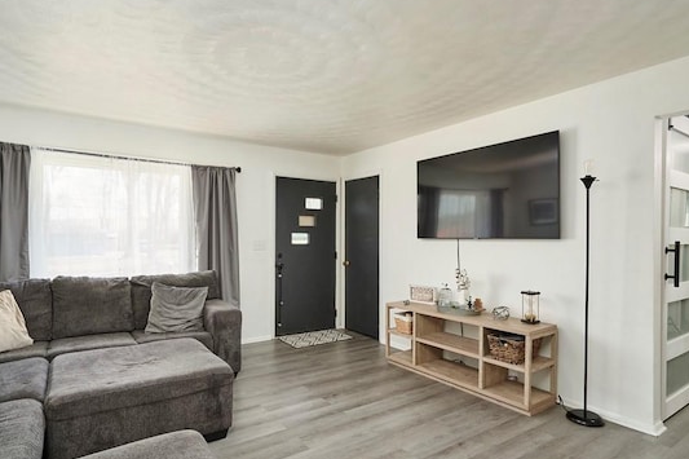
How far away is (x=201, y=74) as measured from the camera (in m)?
2.74

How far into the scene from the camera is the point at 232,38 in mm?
2242

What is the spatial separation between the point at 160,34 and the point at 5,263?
104 inches

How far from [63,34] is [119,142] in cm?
195

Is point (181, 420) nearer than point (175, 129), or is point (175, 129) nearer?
point (181, 420)

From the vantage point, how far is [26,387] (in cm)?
216

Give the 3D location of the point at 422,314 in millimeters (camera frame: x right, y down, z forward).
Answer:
(755, 841, 3910)

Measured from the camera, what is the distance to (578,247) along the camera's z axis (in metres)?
3.10

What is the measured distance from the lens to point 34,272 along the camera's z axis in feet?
11.6

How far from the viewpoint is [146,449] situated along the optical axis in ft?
4.87

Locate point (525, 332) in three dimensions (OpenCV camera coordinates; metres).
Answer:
(1.32, 0.76, 2.93)

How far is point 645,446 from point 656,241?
131cm

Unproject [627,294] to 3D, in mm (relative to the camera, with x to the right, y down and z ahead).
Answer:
(1973, 454, 2835)

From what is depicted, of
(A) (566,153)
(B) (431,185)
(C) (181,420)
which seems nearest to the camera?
(C) (181,420)

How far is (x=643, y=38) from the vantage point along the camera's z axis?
7.57ft

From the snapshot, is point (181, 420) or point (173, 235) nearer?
point (181, 420)

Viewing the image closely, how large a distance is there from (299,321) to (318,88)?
316 cm

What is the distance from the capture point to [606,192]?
295 centimetres

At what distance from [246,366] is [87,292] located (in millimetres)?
1595

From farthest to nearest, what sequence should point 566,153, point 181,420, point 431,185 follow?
point 431,185
point 566,153
point 181,420

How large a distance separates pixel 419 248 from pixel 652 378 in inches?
88.4

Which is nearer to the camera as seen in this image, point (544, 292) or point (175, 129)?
point (544, 292)

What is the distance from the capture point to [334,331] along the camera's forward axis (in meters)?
5.32
